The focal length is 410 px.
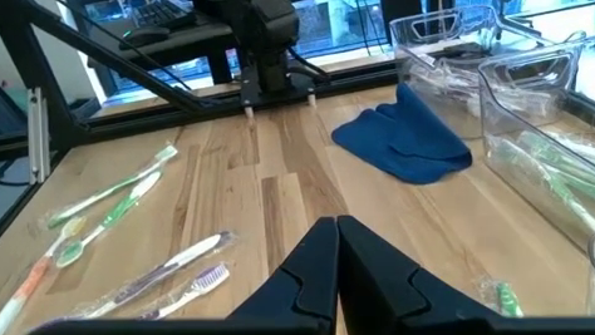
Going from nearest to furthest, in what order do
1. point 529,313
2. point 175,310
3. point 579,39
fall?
point 529,313
point 175,310
point 579,39

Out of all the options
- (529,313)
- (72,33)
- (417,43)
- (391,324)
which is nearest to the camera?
(391,324)

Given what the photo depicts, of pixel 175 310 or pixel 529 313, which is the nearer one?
pixel 529 313

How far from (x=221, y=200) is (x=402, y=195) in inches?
8.01

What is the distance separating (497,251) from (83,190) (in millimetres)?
501

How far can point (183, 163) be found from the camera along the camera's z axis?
0.568 metres

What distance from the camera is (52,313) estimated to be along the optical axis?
14.17 inches

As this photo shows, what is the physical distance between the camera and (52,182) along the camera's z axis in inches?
22.89

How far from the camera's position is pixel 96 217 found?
0.481m

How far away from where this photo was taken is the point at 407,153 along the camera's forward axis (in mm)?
490

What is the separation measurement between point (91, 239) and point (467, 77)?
1.812 ft

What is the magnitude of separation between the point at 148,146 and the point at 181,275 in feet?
1.046

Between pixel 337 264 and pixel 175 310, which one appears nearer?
pixel 337 264

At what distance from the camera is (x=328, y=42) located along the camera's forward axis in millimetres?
3601

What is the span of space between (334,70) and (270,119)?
18.1cm

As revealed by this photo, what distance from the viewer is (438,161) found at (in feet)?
1.529

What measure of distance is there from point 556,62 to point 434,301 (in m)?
0.494

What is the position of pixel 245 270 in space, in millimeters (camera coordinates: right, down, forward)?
(-46, 92, 368)

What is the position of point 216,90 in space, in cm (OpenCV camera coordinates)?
(-15.7, -14.9, 79.5)

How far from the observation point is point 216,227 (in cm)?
43.1

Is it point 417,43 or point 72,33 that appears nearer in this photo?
point 72,33

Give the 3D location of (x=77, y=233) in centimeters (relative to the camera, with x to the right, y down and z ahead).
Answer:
(-24.5, 7.4, 45.6)

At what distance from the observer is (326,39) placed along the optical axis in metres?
3.592
